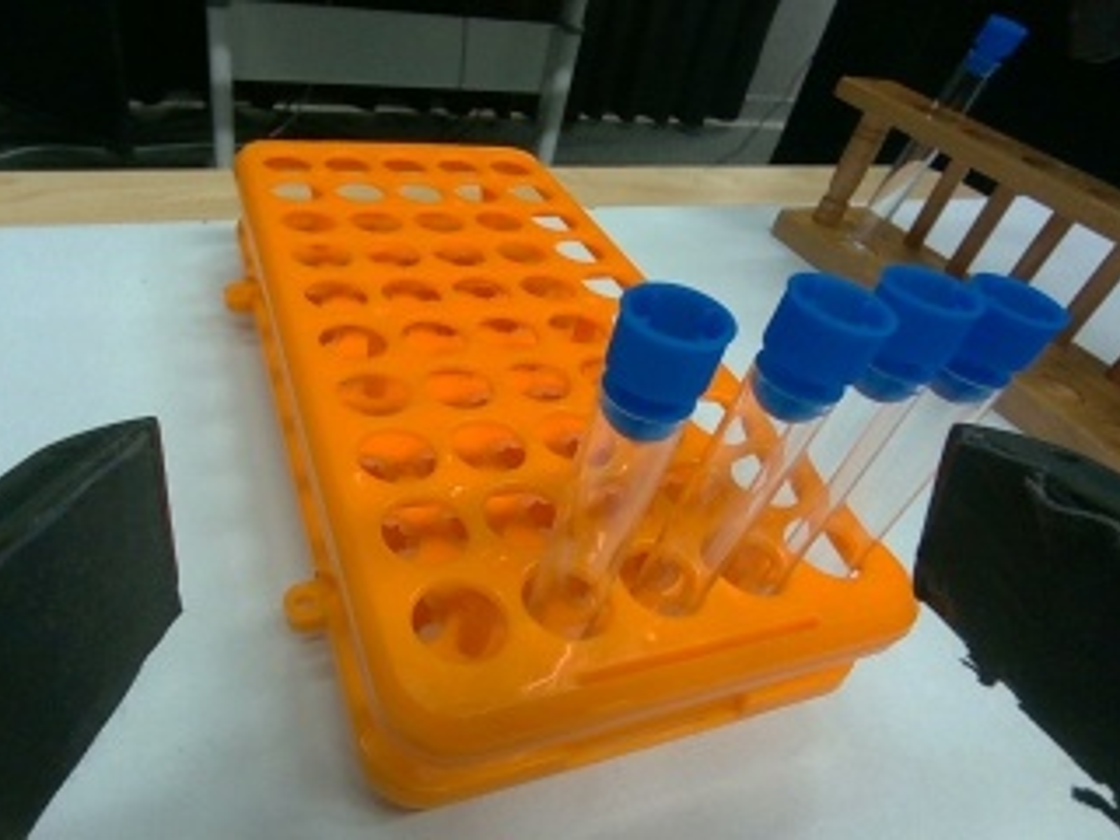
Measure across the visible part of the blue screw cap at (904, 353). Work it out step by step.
Actual size: about 2.2 cm
Edge pixels: (884, 400), (940, 275)
Size in the image = sqrt((940 - 884)^2 + (400 - 275)^2) = 137 px
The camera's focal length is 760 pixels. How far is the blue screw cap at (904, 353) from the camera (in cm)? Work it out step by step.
Depth = focal length * actual size / size in the image = 760 * 2.2 / 137 = 12.2 cm
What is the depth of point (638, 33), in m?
2.26
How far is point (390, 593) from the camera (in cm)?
14.5
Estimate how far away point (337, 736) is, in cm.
17.2
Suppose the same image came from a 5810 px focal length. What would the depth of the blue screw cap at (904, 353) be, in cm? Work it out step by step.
Depth = focal length * actual size / size in the image = 5810 * 2.2 / 137 = 93.3 cm
